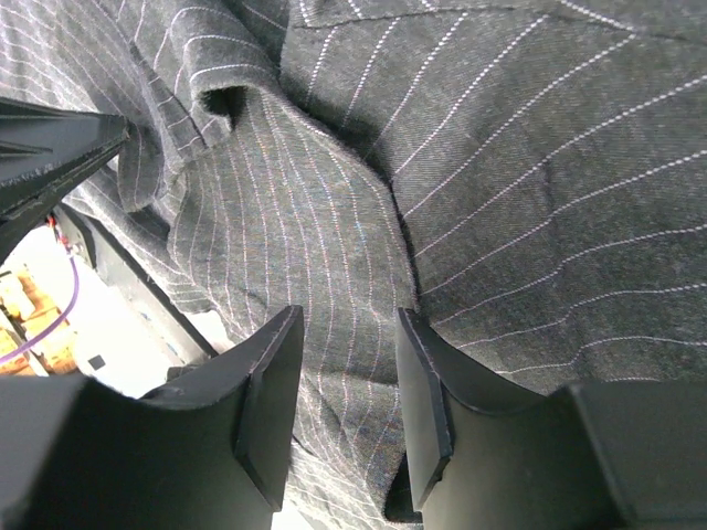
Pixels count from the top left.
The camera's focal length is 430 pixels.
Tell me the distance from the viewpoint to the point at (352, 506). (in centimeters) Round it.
31 cm.
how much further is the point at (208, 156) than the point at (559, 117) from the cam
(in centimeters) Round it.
About 10 cm further away.
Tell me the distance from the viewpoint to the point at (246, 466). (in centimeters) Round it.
Close to 8 cm.
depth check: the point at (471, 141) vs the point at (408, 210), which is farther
The point at (408, 210), I'd say.
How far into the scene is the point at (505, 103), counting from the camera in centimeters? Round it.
I'd estimate 9 cm.
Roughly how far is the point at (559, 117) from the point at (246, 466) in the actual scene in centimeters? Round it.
That's roughly 9 cm.
